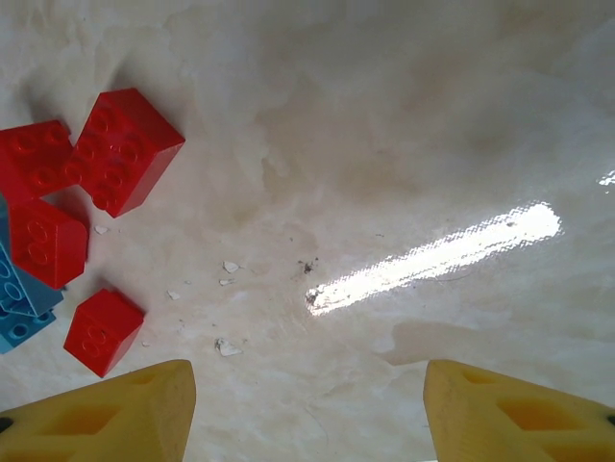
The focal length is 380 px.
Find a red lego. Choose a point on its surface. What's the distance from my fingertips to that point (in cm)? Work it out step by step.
Where the fingertips would meet: pixel (310, 378), depth ≈ 9.3 cm
Red lego: pixel (127, 144), depth ≈ 14.9 cm
Forward = object depth - fingertip depth = 14.9 - 9.3 = 5.6 cm
Right of the fingertips ≈ -7.2 cm
Down from the fingertips ≈ -7.1 cm
Total distance = √(forward² + right² + down²) = √(5.6² + (-7.2)² + (-7.1)²) = 11.6 cm
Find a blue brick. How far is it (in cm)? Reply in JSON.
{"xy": [17, 327], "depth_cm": 24.5}
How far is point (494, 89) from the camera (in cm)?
11.9
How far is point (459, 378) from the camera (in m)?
0.08
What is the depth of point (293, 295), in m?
0.18
